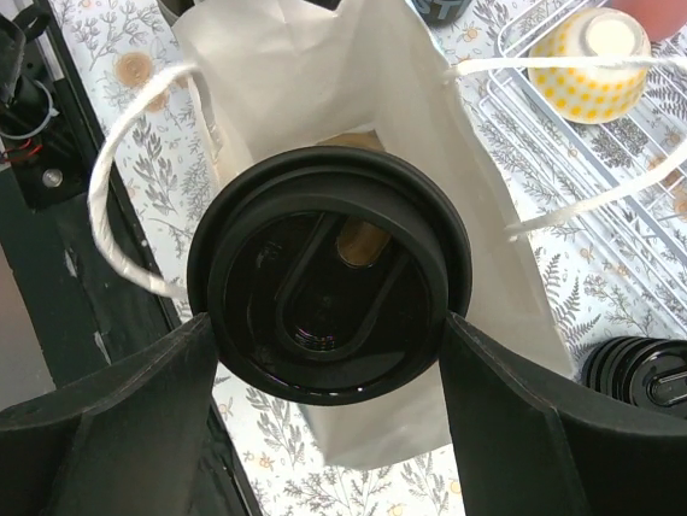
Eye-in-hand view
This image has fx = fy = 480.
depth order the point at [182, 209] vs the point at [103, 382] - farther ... the point at [182, 209]
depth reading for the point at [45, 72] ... 0.488 m
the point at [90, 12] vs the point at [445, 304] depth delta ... 0.370 m
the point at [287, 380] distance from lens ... 0.148 m
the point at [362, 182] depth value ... 0.136 m
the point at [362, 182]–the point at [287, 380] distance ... 0.065 m
